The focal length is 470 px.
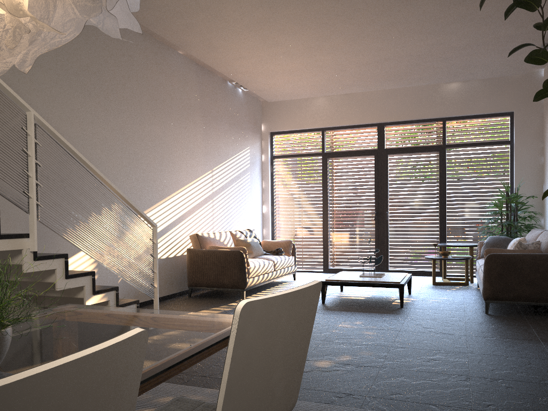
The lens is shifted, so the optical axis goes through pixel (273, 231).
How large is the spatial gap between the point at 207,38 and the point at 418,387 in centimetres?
492

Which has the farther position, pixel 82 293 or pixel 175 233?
pixel 175 233

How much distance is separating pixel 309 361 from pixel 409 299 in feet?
10.2

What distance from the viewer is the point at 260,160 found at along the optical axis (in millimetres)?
9745

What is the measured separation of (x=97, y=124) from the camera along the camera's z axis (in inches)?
210

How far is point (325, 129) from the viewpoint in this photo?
945cm

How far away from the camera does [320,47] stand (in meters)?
6.45

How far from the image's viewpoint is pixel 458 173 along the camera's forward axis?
866 cm

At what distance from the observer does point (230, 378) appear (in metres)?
1.09

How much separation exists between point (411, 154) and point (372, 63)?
7.79 ft

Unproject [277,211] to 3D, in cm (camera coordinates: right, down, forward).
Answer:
(7, -43, 995)

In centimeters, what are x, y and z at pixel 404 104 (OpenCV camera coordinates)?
(242, -237, 879)

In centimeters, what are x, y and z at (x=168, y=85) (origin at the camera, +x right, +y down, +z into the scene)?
(-148, -205, 664)

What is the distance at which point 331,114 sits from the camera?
30.5ft

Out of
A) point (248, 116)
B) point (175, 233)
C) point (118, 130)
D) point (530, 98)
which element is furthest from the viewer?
point (248, 116)

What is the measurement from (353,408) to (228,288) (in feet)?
12.9

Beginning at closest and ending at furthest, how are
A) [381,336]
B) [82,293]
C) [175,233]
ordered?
[82,293], [381,336], [175,233]

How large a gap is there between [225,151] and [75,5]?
6.96 metres

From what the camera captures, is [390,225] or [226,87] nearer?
[226,87]

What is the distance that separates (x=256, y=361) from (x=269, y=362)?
0.23 ft

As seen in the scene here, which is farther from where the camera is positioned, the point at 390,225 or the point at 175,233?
the point at 390,225

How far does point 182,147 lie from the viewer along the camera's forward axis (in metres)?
6.97

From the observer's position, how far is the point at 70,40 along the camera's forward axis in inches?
55.9
